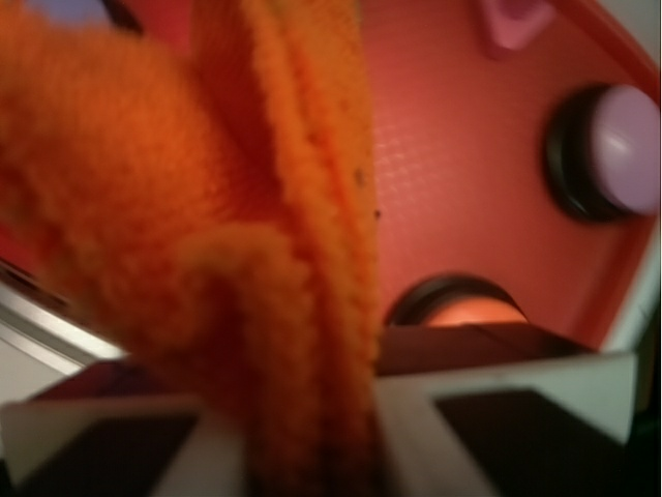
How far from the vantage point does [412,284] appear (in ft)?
0.615

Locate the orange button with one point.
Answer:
(465, 312)

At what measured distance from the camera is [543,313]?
0.197 m

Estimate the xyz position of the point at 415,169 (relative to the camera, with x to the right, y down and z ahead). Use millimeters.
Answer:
(54, -45, 183)

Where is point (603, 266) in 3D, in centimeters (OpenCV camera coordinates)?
(17.9, 0.8, 19.9)

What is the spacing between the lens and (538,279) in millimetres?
195

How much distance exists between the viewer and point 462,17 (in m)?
0.177

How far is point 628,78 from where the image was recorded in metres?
0.189

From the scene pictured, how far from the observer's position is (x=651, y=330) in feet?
0.697

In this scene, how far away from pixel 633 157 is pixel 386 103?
13.2cm

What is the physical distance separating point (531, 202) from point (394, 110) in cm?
9.5

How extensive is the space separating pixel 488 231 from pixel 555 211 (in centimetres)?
4.5

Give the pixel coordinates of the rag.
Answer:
(206, 238)

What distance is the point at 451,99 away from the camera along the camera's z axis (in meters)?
0.181

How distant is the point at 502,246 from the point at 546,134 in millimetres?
70

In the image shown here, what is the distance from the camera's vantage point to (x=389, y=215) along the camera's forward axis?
18.4 centimetres
